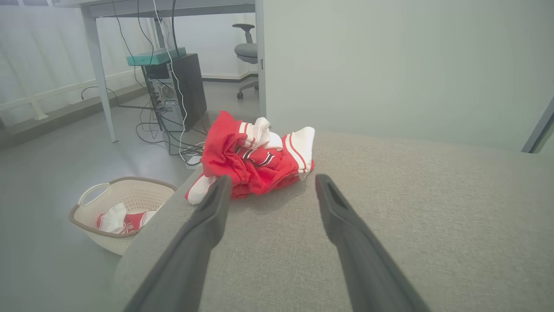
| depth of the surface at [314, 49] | 29.2 inches |
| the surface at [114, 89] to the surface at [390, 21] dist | 105.4 inches |
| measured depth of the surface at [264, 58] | 31.4 inches |
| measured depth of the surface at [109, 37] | 84.8 inches |
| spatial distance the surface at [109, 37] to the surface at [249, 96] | 63.2 inches |
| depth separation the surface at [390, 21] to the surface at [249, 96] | 66.1 inches |
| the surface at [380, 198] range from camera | 12.8 inches |
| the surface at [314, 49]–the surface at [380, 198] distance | 24.4 inches |
